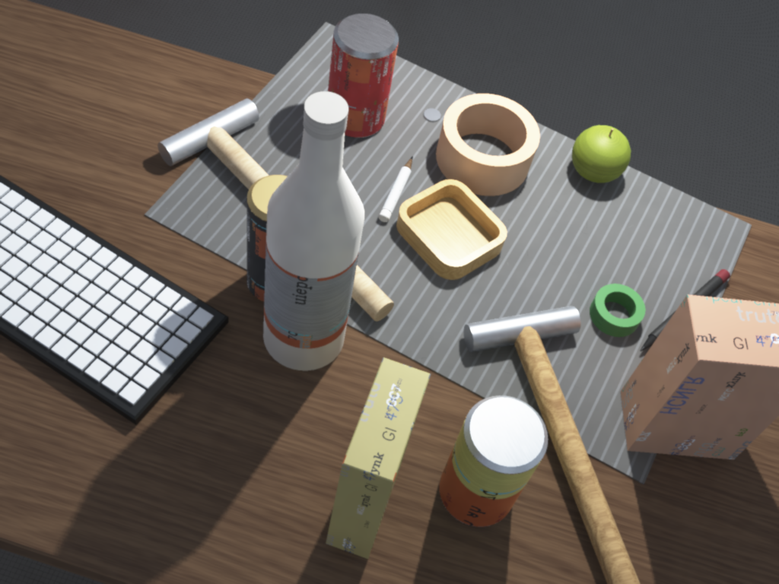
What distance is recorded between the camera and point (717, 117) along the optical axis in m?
2.38

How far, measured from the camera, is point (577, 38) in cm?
248.1

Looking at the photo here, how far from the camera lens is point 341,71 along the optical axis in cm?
97.4

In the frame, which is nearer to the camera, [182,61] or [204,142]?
[204,142]

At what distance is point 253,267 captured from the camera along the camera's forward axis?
0.88 meters

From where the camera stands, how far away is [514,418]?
0.74 m

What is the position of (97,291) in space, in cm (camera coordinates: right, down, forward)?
(-26.8, 0.0, 88.2)

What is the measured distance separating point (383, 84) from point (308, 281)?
12.32 inches

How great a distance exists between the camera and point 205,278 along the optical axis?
925 millimetres

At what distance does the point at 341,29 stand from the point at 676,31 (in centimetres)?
183.0

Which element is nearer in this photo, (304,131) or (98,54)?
(304,131)

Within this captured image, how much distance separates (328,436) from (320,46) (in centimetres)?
49.7

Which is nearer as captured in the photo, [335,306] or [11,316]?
[335,306]

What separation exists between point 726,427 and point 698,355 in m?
0.12

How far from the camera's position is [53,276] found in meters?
0.89

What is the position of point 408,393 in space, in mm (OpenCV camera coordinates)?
(14, 74, 696)

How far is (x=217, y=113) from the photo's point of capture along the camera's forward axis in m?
1.01
